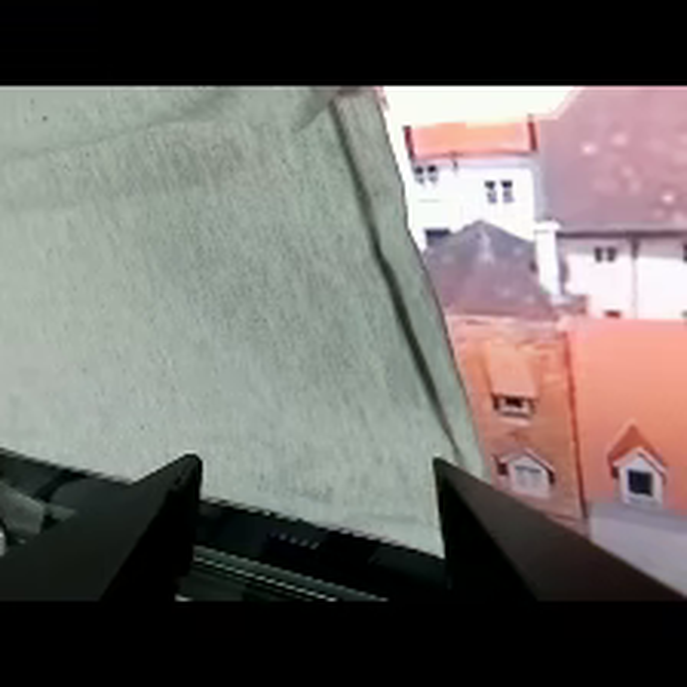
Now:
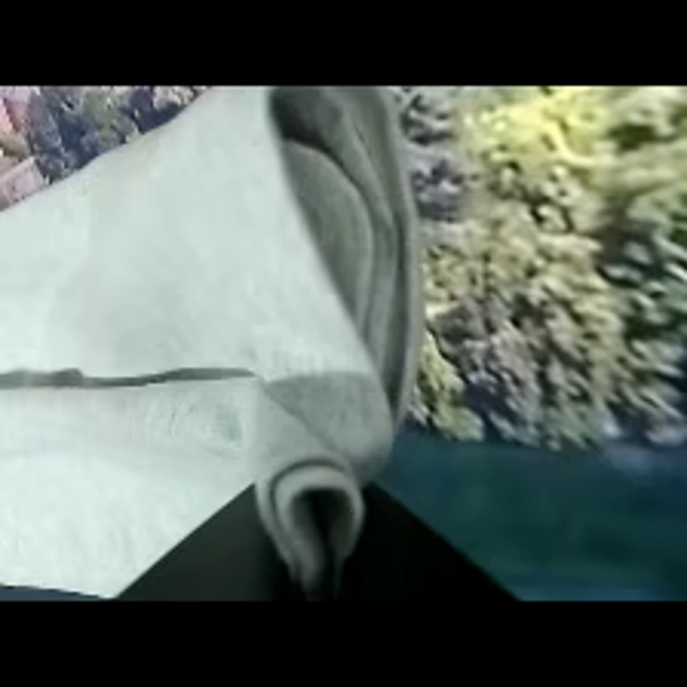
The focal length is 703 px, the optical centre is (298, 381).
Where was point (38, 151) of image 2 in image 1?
out of view
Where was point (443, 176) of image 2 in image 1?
out of view
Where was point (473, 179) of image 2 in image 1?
out of view
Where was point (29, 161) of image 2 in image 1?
out of view
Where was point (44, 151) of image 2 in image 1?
out of view
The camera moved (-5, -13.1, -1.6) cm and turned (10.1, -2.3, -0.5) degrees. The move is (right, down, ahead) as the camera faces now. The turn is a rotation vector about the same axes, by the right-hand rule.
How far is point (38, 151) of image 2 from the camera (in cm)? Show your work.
Match in image 1: out of view, so can't triangulate
Depth ≈ 27.3 cm
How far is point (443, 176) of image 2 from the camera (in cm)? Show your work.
Match in image 1: out of view, so can't triangulate
Depth ≈ 19.7 cm
